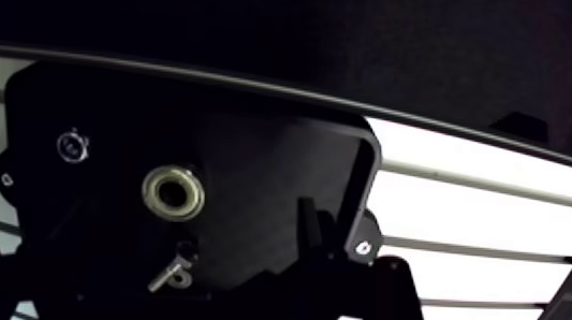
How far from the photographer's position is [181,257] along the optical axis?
222 millimetres

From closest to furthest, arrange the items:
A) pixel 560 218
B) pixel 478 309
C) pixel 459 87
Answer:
pixel 560 218 < pixel 478 309 < pixel 459 87

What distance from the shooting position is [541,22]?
3.547 feet

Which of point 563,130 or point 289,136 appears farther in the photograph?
point 563,130

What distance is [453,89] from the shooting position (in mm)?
1189

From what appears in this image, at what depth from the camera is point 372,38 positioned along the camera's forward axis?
3.691 ft

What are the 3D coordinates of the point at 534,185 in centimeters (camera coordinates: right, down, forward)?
(16.1, 1.6, 23.1)

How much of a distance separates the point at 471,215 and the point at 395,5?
0.985m

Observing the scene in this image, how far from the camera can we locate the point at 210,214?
22.7 cm

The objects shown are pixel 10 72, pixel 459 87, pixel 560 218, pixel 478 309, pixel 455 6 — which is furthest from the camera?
pixel 459 87

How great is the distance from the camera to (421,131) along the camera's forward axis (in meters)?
0.214

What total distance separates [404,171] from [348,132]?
0.051 meters

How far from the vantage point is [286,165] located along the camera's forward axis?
0.215m

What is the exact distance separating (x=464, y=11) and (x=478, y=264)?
41.24 inches

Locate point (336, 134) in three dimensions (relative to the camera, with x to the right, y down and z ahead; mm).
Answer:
(25, -13, 207)

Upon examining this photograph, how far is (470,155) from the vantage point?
0.221 m

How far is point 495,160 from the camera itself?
22.2cm

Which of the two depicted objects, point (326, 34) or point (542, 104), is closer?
point (326, 34)

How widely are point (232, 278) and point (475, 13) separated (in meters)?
1.150

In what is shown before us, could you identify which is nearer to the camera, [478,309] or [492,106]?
[478,309]

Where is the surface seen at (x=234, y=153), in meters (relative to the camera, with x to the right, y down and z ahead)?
(-0.026, -0.004, 0.210)

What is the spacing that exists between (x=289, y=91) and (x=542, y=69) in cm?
129.4

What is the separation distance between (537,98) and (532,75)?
8.4 centimetres
